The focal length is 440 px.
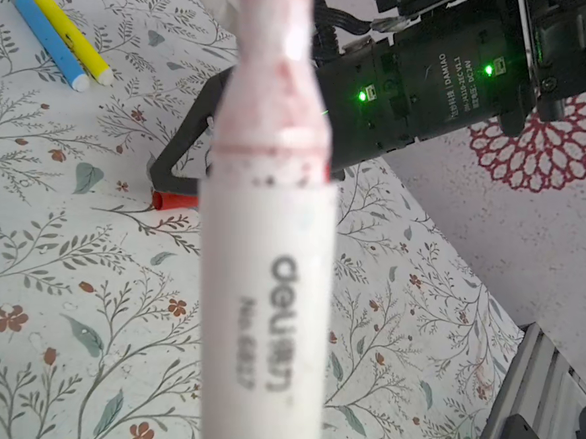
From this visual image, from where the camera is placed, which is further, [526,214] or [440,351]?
[526,214]

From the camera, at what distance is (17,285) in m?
0.247

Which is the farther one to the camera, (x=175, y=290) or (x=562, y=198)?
(x=562, y=198)

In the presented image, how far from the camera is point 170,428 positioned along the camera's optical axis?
0.251m

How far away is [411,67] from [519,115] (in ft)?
0.185

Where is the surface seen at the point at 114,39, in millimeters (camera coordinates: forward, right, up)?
(449, -180, 165)

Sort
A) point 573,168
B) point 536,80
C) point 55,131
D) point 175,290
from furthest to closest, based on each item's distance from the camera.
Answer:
point 573,168 > point 55,131 > point 175,290 > point 536,80

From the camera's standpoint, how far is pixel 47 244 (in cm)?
27.3

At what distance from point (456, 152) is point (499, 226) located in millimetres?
116

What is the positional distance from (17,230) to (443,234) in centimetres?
58.9

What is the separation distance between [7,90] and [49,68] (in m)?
0.048

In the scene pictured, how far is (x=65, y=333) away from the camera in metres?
0.247

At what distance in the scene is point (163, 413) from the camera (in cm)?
25.4

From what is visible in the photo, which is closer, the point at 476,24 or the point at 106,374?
the point at 476,24

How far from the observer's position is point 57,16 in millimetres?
394

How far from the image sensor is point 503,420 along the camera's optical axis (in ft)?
1.519

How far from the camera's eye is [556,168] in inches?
23.84

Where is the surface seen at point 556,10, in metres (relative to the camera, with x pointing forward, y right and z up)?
(0.202, 0.107, 0.079)

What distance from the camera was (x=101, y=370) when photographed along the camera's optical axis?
24.7 centimetres

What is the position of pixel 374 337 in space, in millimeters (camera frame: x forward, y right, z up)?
(420, 75, -106)

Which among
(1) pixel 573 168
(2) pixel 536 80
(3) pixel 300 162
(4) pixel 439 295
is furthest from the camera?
(1) pixel 573 168

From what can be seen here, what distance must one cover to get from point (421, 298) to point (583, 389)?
12.11 inches

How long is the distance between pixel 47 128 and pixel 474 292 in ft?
1.712
